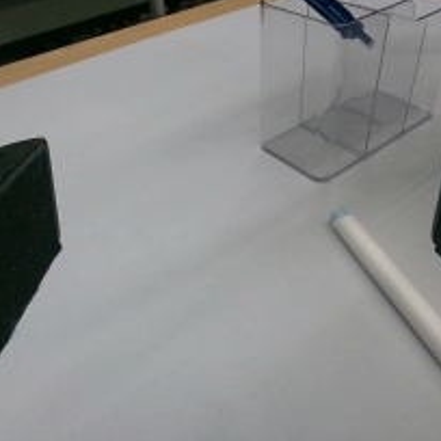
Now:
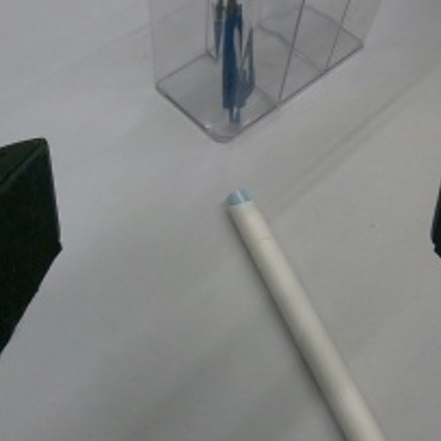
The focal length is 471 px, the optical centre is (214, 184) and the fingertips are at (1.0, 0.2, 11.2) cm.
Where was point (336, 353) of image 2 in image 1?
out of view
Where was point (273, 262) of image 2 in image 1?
[376, 255]
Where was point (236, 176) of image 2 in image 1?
[335, 206]
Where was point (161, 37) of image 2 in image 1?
[266, 114]
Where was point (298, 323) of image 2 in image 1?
[405, 303]
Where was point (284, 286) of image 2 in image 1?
[388, 274]
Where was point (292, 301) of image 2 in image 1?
[398, 286]
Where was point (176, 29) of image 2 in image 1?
[277, 110]
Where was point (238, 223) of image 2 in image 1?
[341, 233]
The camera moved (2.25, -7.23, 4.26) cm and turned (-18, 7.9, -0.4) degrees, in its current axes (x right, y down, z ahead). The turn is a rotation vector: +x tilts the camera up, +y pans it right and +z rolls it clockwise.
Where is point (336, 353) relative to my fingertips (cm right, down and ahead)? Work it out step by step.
Same point in image 1: out of view, so can't triangulate
Depth by eye: about 18.1 cm
Right of the camera = (x - centre x) * depth / focal length = (336 - 214) * 18.1 / 471 = 4.7 cm
Down from the camera = (y - centre y) * depth / focal length = (353 - 184) * 18.1 / 471 = 6.5 cm
From the fingertips = (right, down, depth) - fingertips = (4.7, 6.5, 18.1) - (1.0, 0.2, 11.2) = (3.7, 6.3, 6.9) cm
Would closing now pinch that exact spot? no
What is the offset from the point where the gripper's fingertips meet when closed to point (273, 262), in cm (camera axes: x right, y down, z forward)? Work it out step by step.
Same point in image 1: (376, 255)
Lens distortion: small
Without the rotation = (376, 255) rotated by (18, -7.9, 0.4) degrees = (306, 107)
Shift in y = 107 - 262 = -155 px
Pixels from centre = 107 - 184 = -77 px
Depth = (focal length * move down - pixels from centre * move ahead) / shift = (471 * (-7.23) - (-77) * 4.26) / (-155) = (-3405.33 - (-328.02)) / (-155) = -3077.31 / (-155) = 19.9 cm
Right of the camera = (x - centre x) * depth / focal length = (273 - 214) * 19.9 / 471 = 2.5 cm
Down from the camera = (y - centre y) * depth / focal length = (262 - 184) * 19.9 / 471 = 3.3 cm
From the fingertips = (right, down, depth) - fingertips = (2.5, 3.3, 19.9) - (1.0, 0.2, 11.2) = (1.5, 3.1, 8.7) cm
Would closing now pinch that exact spot? no
